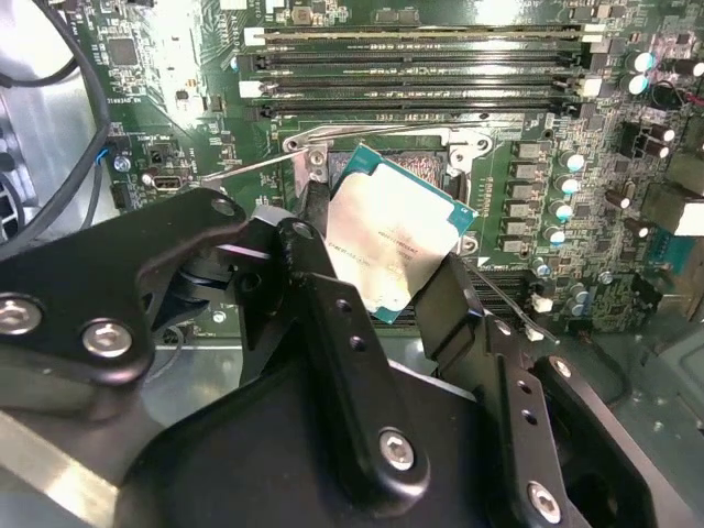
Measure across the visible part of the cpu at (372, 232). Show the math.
Real span: about 4.3 cm
Edge pixels: (329, 207), (435, 270)
Span in the image = sqrt((435 - 329)^2 + (270 - 207)^2) = 123 px
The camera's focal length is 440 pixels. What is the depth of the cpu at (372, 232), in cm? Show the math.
Distance = focal length * real span / span in the image = 440 * 4.3 / 123 = 15.4 cm
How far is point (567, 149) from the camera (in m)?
0.22
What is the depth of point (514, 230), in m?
0.23
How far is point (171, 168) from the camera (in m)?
0.22
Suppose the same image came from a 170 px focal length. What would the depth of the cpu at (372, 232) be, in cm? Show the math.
Distance = focal length * real span / span in the image = 170 * 4.3 / 123 = 5.9 cm
